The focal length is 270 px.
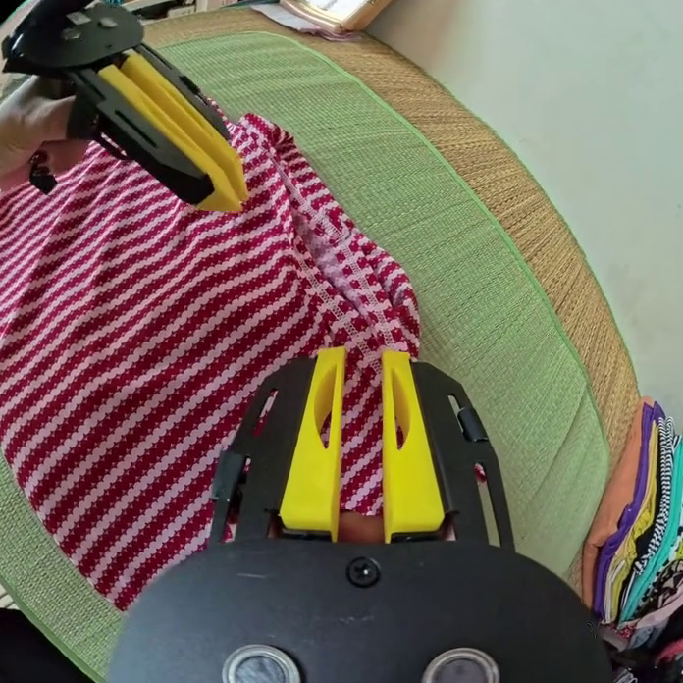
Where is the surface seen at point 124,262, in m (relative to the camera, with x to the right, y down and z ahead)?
(-0.144, -0.054, 0.146)

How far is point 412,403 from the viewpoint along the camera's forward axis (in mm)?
88

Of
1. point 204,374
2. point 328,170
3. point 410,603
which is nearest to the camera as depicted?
point 410,603

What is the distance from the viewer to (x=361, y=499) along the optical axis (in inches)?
6.09

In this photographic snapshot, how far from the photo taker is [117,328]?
0.135m

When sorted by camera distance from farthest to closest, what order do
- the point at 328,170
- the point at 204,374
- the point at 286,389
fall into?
the point at 328,170, the point at 204,374, the point at 286,389

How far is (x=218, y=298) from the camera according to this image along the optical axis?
0.158m

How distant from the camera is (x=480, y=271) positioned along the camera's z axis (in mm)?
251

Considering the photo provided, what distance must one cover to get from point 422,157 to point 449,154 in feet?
0.200

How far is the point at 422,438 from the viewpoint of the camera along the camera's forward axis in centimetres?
7.6

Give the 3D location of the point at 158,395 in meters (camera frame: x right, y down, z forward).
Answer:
(-0.104, 0.029, 0.135)

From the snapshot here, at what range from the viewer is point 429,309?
0.219m

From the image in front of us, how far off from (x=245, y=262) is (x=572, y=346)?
0.377 m

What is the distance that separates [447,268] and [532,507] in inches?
9.85

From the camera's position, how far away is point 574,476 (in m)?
0.226

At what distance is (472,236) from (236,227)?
0.751 feet

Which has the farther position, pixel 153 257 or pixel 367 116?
pixel 367 116

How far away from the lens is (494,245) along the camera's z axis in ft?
0.882

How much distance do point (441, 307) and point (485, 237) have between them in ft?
0.398

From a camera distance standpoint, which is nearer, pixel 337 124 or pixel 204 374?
pixel 204 374

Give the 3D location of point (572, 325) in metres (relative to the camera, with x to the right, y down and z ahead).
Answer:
(0.310, -0.027, 0.291)

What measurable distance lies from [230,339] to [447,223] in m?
0.231

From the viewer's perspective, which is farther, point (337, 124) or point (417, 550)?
point (337, 124)
